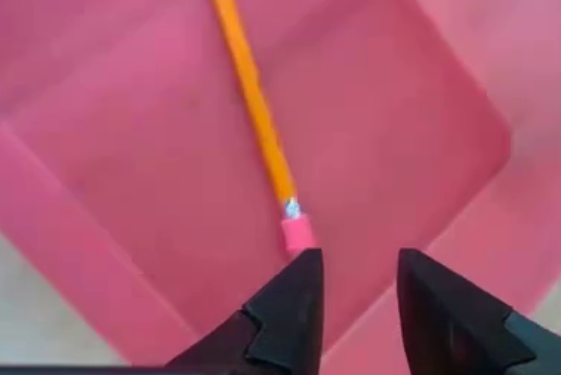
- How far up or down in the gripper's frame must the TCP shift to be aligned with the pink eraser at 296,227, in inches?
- down: 1 inch
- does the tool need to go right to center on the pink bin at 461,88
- yes
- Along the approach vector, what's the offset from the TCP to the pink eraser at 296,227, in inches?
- 3 inches
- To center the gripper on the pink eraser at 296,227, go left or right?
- left
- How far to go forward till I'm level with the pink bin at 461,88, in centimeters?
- 13 centimeters
